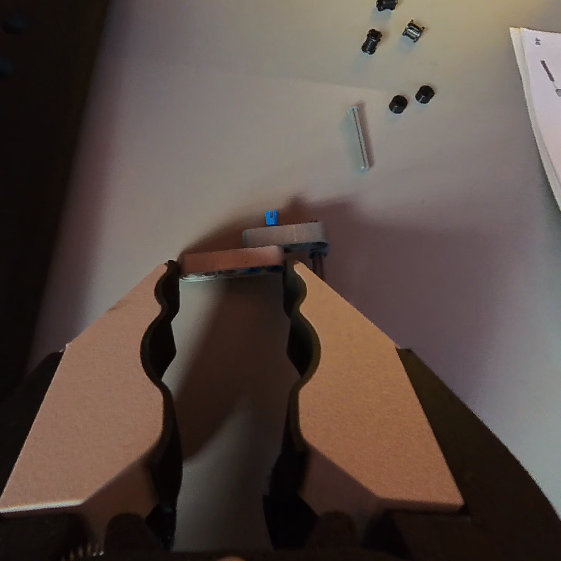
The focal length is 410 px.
Straight-line distance, the spot at (455, 195) to the spot at (77, 460)?
(a) 171 cm
(b) 81 cm
(c) 18 cm
(d) 38 cm
c
What depth does the camera see the grey beam @ (232, 262) at?
(a) 14 cm
(b) 60 cm
(c) 30 cm
a
Which is closer to where the photo was taken from, the spot at (77, 460) or the desk @ (224, 52)?
(a) the desk @ (224, 52)
(b) the spot at (77, 460)
b
what depth is the spot at (205, 388) at
(a) 14 cm
(b) 30 cm
a
